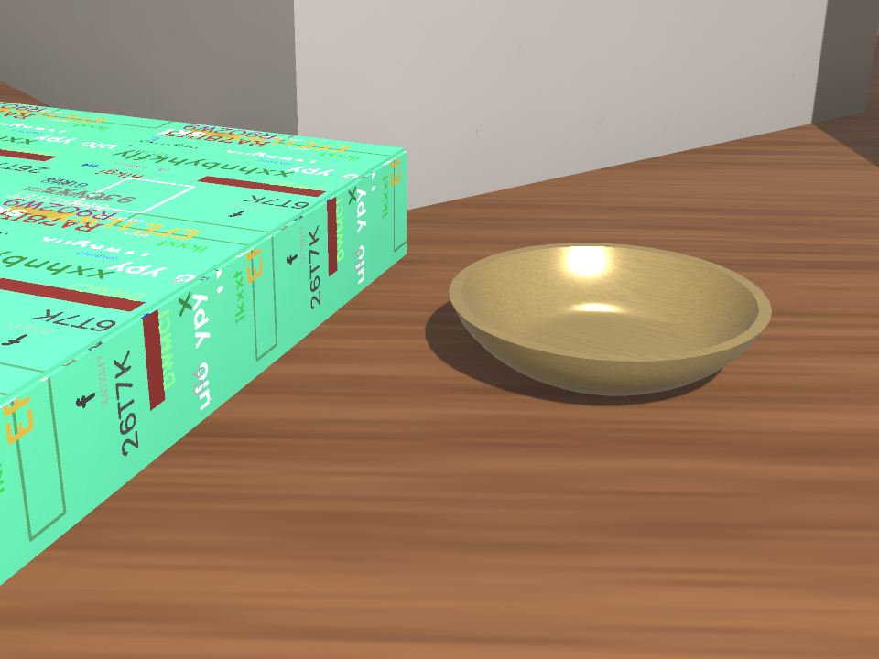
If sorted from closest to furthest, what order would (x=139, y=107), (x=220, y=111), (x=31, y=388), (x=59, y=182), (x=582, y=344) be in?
(x=31, y=388) < (x=582, y=344) < (x=59, y=182) < (x=220, y=111) < (x=139, y=107)

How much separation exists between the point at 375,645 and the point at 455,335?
0.131 meters

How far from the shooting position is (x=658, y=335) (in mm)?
320

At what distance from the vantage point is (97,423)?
0.243 meters

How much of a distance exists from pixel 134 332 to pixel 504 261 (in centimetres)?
11.3

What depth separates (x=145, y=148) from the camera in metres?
0.368

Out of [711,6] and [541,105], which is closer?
[541,105]

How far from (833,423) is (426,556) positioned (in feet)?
0.355

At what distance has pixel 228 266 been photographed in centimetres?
28.2

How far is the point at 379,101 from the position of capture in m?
0.405

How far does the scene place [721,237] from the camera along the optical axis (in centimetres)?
40.4

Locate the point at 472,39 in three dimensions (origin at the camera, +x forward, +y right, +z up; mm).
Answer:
(420, 11, 97)

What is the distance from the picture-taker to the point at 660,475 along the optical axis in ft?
0.858

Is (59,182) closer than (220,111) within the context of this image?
Yes

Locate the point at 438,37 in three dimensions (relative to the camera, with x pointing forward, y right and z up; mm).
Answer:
(411, 0, 96)

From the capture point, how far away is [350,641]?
0.686 ft

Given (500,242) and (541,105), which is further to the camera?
(541,105)

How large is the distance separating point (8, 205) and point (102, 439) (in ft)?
0.322

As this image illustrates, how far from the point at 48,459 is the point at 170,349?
0.042 meters

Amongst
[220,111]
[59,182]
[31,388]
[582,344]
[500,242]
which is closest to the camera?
[31,388]

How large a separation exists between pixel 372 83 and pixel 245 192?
0.292 ft

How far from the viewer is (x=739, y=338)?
282 mm

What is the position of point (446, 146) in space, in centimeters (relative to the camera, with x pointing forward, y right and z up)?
(42.8, 0.2, 6.3)
